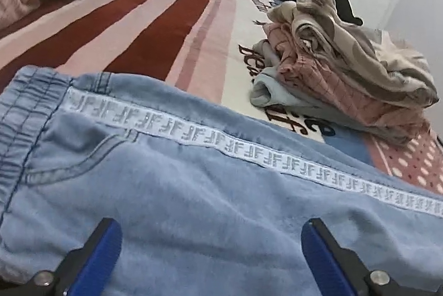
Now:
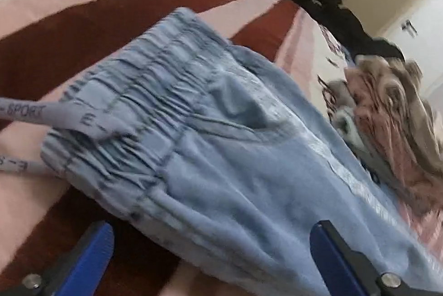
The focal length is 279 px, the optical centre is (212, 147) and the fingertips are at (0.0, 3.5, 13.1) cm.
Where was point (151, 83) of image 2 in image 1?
out of view
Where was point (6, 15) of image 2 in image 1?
out of view
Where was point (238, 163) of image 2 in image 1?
[57, 204]
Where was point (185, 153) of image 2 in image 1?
[13, 212]
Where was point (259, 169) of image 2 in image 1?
[73, 204]
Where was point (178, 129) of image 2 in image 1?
[8, 193]
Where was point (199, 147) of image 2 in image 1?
[29, 200]
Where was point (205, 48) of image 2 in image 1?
[42, 98]
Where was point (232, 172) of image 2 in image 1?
[56, 214]
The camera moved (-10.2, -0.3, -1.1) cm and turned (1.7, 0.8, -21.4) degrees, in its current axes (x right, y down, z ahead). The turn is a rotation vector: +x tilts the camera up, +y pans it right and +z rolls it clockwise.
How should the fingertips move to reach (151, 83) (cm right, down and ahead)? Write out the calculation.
Same point in image 1: out of view, so can't triangulate
Estimated depth ~ 14.6 cm
Right of the camera ~ -3.3 cm
Down from the camera ~ -3.5 cm
Offset = (right, down, depth) - fingertips = (-3.3, -3.5, 14.6) - (0.0, 3.5, 13.1) = (-3.3, -7.0, 1.5) cm
Between the fingers? no
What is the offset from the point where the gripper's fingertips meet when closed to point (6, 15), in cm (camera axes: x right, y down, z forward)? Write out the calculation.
Same point in image 1: out of view, so can't triangulate
Estimated depth ~ 17.4 cm
Right of the camera ~ -18.2 cm
Down from the camera ~ -11.6 cm
Offset = (right, down, depth) - fingertips = (-18.2, -11.6, 17.4) - (0.0, 3.5, 13.1) = (-18.2, -15.1, 4.3) cm
Between the fingers? no
